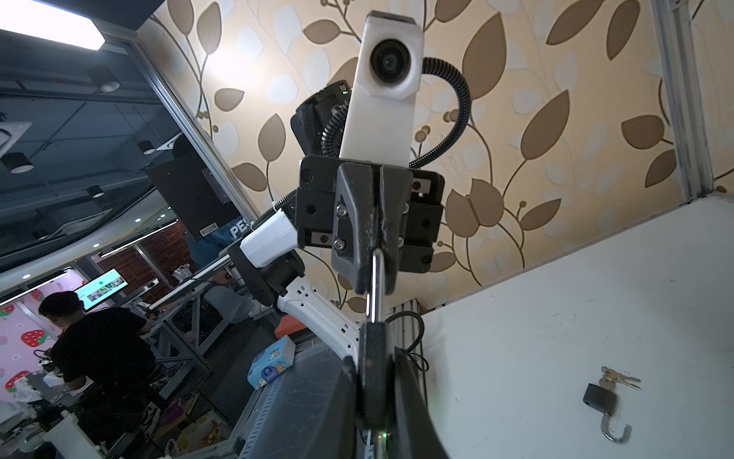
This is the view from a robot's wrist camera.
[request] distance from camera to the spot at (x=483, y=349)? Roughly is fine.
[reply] I'd estimate 54 cm.
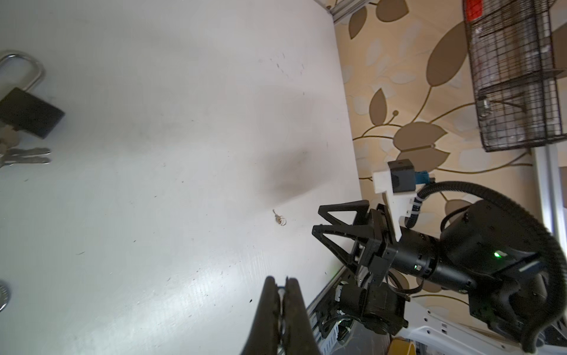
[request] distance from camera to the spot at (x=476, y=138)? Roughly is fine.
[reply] I'd estimate 52 cm.
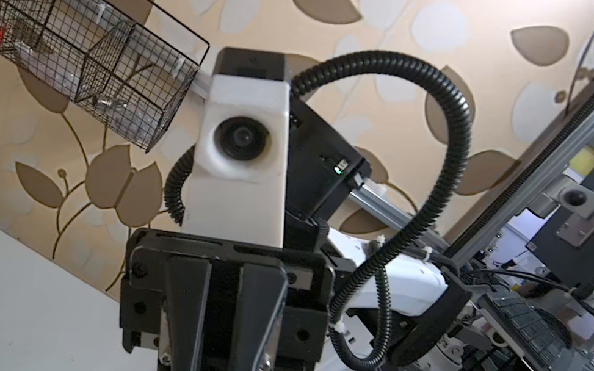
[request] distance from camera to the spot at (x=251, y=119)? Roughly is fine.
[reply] I'd estimate 16 cm.
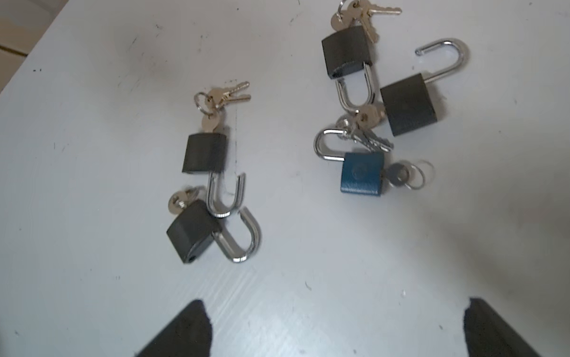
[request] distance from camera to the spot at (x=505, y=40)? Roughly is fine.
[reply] I'd estimate 17 cm.
